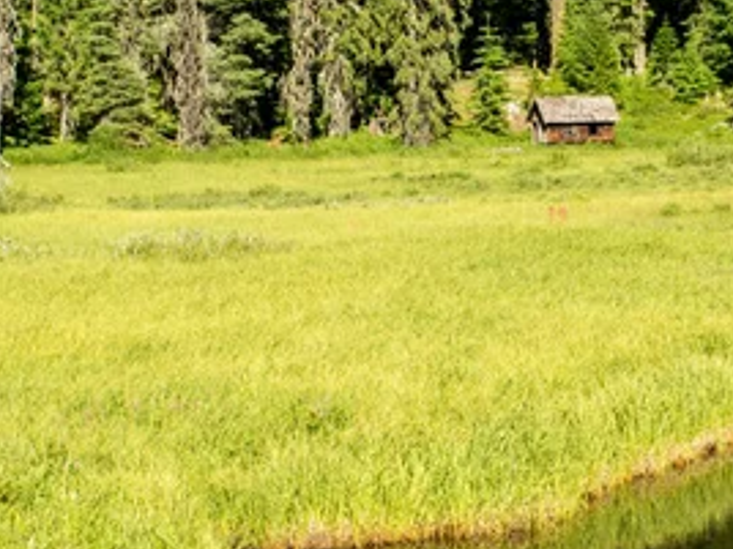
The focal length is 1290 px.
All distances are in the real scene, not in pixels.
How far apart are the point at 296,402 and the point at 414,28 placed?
53.5 metres

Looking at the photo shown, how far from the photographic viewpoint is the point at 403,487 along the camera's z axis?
536 inches

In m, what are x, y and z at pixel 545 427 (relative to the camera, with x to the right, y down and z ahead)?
(2.10, 1.79, 14.97)

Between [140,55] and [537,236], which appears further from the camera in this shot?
[140,55]

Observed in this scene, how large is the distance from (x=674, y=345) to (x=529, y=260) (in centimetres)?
840

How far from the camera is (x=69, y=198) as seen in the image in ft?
150

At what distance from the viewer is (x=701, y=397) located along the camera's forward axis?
1690cm

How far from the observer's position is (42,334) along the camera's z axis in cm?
1938

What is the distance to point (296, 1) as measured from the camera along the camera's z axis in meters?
71.6

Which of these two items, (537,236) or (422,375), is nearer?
(422,375)

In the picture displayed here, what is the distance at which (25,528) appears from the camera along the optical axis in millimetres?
11462

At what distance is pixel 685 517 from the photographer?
48.0 ft

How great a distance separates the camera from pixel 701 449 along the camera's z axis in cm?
1649

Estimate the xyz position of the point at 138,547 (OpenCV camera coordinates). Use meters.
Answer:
(-1.97, 2.37, 11.44)

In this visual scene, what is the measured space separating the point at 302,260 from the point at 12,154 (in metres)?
38.0

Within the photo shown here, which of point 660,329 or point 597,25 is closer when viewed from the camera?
point 660,329

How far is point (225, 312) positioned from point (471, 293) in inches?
182

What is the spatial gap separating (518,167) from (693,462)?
41210 mm

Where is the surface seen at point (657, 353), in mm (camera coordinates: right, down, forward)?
(4243, 1159, 18504)

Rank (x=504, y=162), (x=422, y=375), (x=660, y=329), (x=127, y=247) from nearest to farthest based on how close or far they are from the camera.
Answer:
1. (x=422, y=375)
2. (x=660, y=329)
3. (x=127, y=247)
4. (x=504, y=162)

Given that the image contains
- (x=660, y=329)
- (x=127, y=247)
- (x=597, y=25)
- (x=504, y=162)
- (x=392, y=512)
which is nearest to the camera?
(x=392, y=512)

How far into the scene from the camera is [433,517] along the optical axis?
44.7 ft

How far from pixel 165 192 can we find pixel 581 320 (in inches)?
1171
